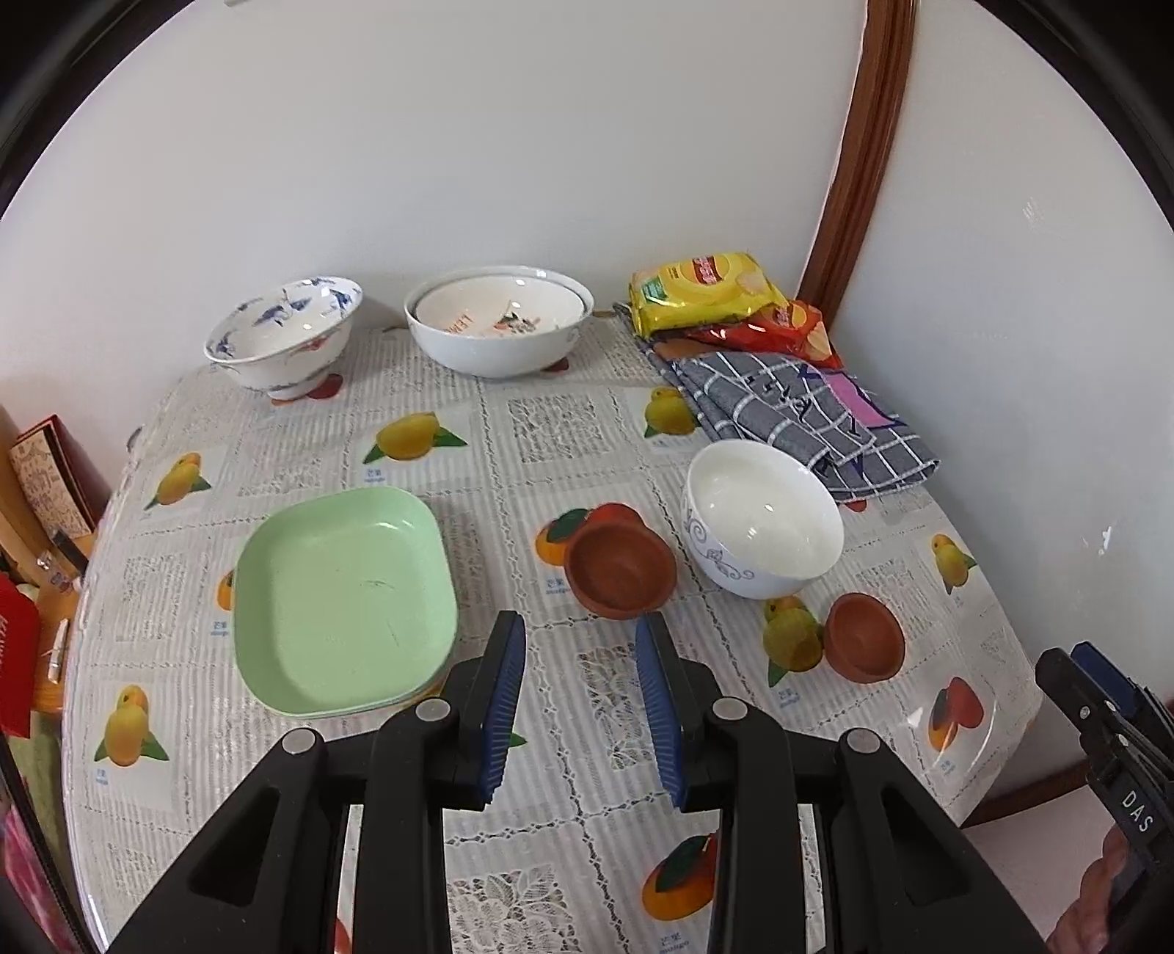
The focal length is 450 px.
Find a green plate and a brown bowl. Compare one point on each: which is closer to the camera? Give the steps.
Green plate: at (344, 601), depth ≈ 25.4 cm
Brown bowl: at (621, 571), depth ≈ 29.9 cm
Compare the depths: 25.4 < 29.9
Closer to the camera: green plate
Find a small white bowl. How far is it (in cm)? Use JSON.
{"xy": [295, 332], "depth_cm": 42.5}
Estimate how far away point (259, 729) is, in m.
0.200
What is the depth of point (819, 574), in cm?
25.8
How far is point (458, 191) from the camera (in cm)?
41.4
